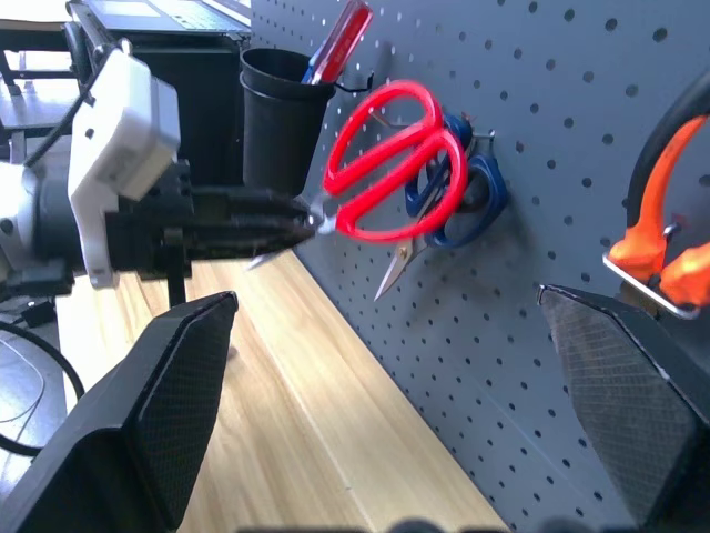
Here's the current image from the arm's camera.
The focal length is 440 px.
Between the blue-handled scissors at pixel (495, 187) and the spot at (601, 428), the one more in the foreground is the spot at (601, 428).
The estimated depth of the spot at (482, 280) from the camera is 0.308 metres.
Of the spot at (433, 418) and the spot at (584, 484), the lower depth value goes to the spot at (584, 484).
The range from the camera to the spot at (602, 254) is 0.230 metres.
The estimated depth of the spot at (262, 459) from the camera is 0.366 metres.
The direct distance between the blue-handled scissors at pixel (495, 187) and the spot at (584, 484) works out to 0.200 metres.
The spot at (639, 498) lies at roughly 0.071 metres from the camera.
